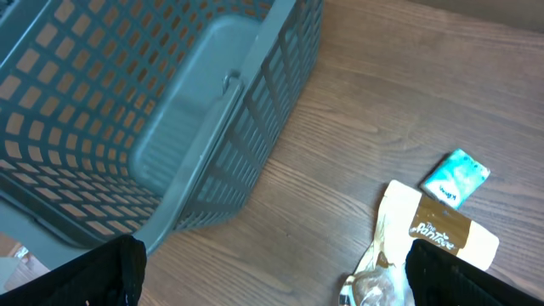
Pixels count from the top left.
<question>Which way should the camera pan to bring the beige snack bag at [414, 218] to the centre of the view, left or right?
(A) right
(B) left</question>
<answer>(A) right</answer>
<question>Scanning this image left to right, as in English, would you reach the beige snack bag at [414, 218] before or after the centre?
(A) before
(B) after</question>
<answer>(B) after</answer>
